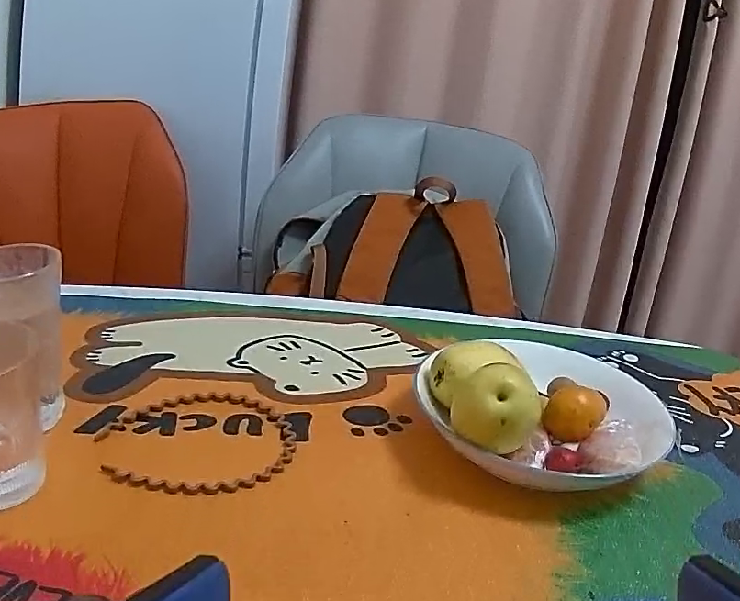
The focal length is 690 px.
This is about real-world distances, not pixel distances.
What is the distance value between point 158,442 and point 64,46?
1.02 meters

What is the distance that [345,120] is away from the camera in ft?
3.74

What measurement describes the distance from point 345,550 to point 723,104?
175.5 centimetres

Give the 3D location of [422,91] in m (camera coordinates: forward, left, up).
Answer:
(1.719, -0.125, 0.546)

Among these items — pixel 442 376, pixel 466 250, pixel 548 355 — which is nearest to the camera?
pixel 442 376

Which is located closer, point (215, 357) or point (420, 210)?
point (215, 357)

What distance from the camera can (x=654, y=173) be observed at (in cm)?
177.7

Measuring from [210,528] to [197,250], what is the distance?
987 millimetres

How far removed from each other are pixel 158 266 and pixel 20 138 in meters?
0.36

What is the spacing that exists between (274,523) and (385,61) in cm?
149.3

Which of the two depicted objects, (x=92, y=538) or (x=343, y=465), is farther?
(x=343, y=465)

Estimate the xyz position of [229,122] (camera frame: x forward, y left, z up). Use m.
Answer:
(1.259, 0.272, 0.342)

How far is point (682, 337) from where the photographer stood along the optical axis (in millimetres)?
1931

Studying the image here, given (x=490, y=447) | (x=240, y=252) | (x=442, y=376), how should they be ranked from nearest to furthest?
(x=490, y=447) < (x=442, y=376) < (x=240, y=252)

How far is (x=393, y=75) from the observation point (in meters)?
1.71

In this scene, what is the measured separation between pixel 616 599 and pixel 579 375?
24.9cm

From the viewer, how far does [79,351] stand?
1.952 ft

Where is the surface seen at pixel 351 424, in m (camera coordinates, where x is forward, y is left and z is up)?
(0.527, 0.015, -0.096)

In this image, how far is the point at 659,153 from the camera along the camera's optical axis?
1.76 meters

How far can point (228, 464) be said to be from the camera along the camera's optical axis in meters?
0.46

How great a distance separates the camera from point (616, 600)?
0.36 metres

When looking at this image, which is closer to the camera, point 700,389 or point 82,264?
point 700,389

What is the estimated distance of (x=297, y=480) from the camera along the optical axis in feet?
1.48
